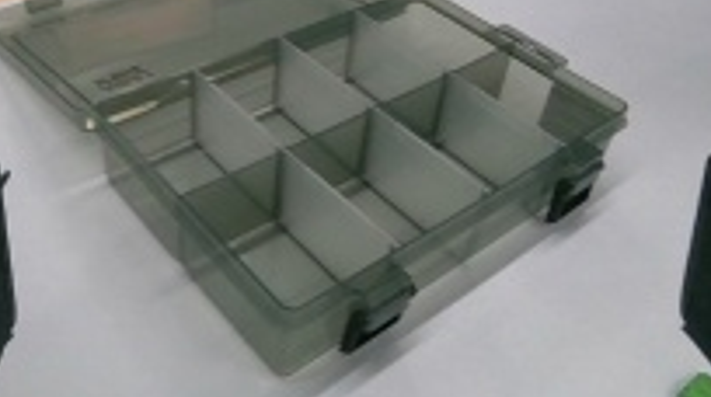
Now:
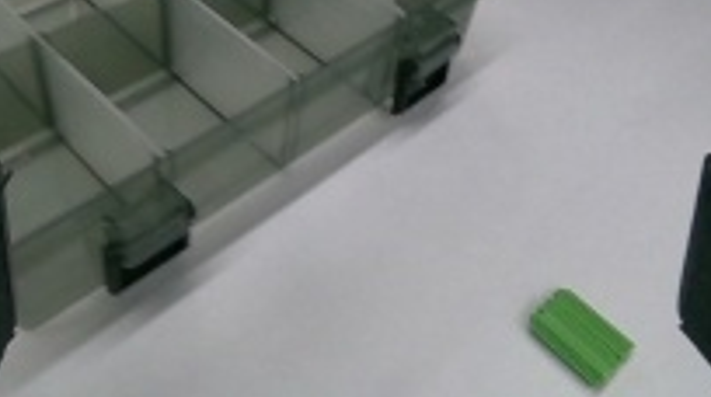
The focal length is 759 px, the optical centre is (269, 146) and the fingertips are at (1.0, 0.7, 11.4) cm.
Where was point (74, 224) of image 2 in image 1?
[333, 296]
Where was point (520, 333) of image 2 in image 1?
out of view
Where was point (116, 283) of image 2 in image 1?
[350, 344]
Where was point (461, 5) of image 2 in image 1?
[604, 137]
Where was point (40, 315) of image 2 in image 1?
[292, 366]
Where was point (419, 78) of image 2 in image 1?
[571, 195]
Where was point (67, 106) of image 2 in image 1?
[299, 202]
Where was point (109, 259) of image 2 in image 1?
[353, 324]
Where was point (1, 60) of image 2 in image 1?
[257, 165]
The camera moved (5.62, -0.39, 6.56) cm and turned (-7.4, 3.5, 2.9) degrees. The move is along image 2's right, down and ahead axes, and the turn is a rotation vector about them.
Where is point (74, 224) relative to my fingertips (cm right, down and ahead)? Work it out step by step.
Match in image 1: (333, 296)
Lens distortion: small
With the camera's turn undone = (333, 296) rotated by (7.4, -3.5, -2.9) degrees = (291, 194)
Parallax in x = 291 − 74 = 217 px
Pixels from centre = 291 − 269 = 22 px
Depth = (focal length × move right − pixels from centre × move ahead) ÷ parallax = (759 × 5.62 − 22 × 6.56) ÷ 217 = (4265.58 − 144.32) ÷ 217 = 4121.26 ÷ 217 = 19.0 cm
Right of the camera = (x − centre x) × depth ÷ focal length = (74 − 269) × 19.0 ÷ 759 = -4.9 cm
Down from the camera = (y − centre y) × depth ÷ focal length = (224 − 146) × 19.0 ÷ 759 = 2.0 cm
From the fingertips = (right, down, depth) − fingertips = (-4.9, 2.0, 19.0) − (1.0, 0.7, 11.4) = (-5.9, 1.3, 7.6) cm
Between the fingers? no
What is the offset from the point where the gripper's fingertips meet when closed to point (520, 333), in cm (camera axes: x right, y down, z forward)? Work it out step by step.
Match in image 1: out of view, so can't triangulate
Estimated depth ≈ 21.6 cm
Right of the camera = (x − centre x) × depth ÷ focal length = (520 − 269) × 21.6 ÷ 759 = 7.1 cm
Down from the camera = (y − centre y) × depth ÷ focal length = (333 − 146) × 21.6 ÷ 759 = 5.3 cm
From the fingertips = (right, down, depth) − fingertips = (7.1, 5.3, 21.6) − (1.0, 0.7, 11.4) = (6.1, 4.6, 10.2) cm
Between the fingers? no
